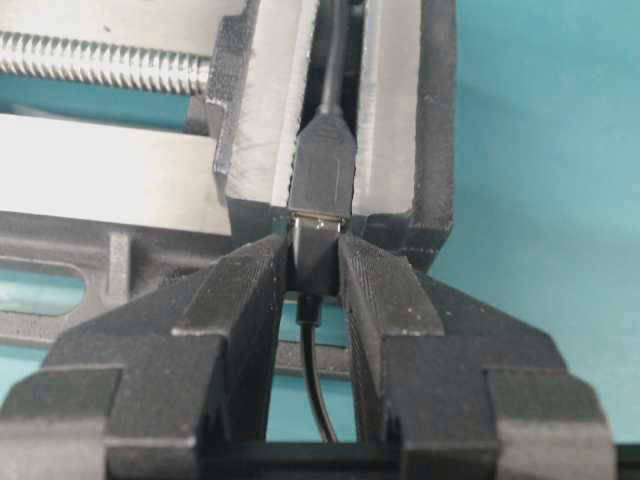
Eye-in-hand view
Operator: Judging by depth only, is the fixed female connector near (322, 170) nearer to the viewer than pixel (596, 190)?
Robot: yes
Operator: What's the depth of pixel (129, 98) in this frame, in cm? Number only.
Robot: 27.5
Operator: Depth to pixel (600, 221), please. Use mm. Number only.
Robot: 276
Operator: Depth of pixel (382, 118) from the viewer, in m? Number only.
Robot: 0.213
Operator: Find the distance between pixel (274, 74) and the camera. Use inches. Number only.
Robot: 8.4
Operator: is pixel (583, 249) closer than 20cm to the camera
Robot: no
